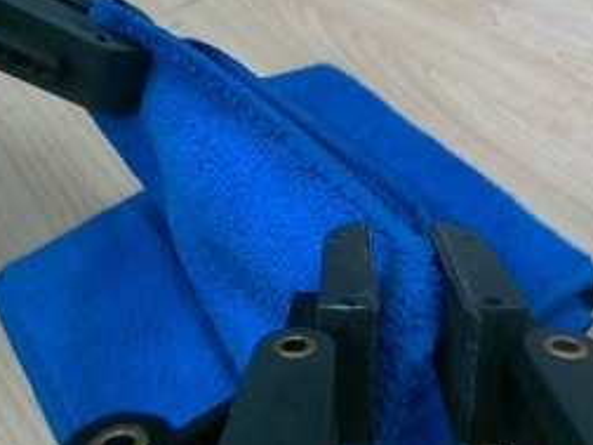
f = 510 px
Is the camera closer to point (175, 347) than to point (462, 133)? Return a boolean.

True

For this image, determine the depth of point (10, 377).

183 millimetres.

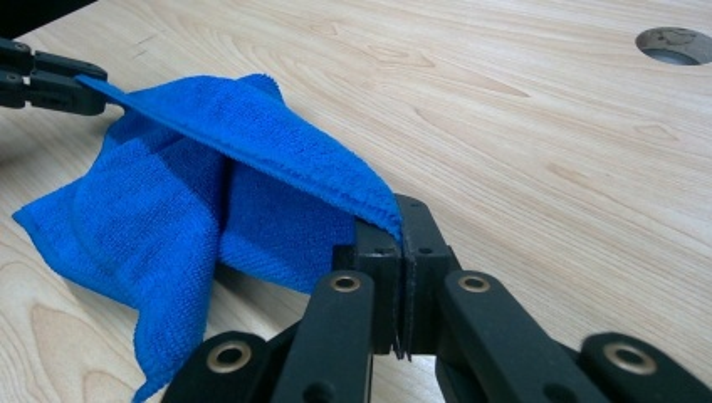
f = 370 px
Is the camera closer to point (173, 36) than to point (575, 37)? Return a boolean.

False

For this image, determine the depth of point (56, 385).

163 millimetres.

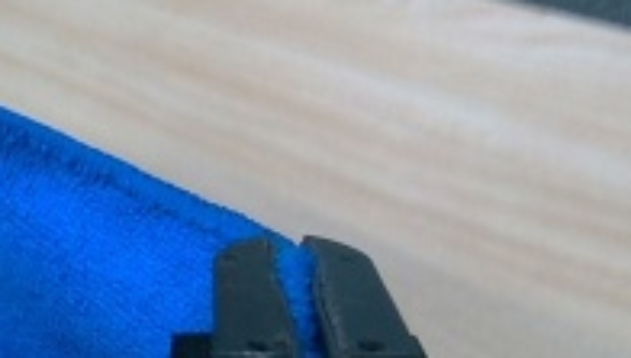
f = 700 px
Is the camera closer to point (404, 208) than to point (233, 82)? Return a boolean.

True

For this image, determine the depth of point (603, 108).

285 millimetres.

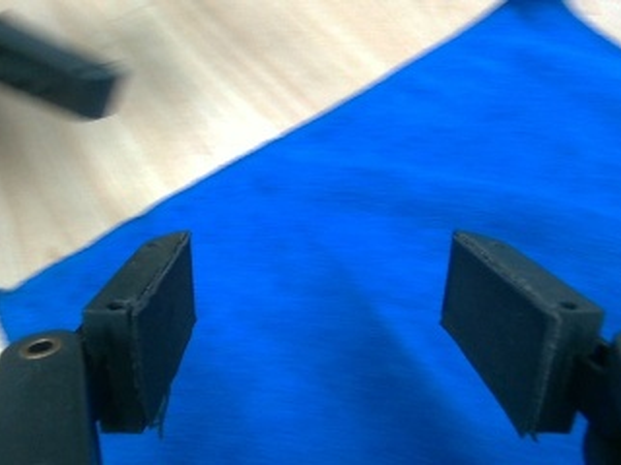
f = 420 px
Is the camera closer to point (425, 245) than to point (148, 252)? Return a boolean.

False

For this image, determine the depth of point (620, 159).

179 millimetres.

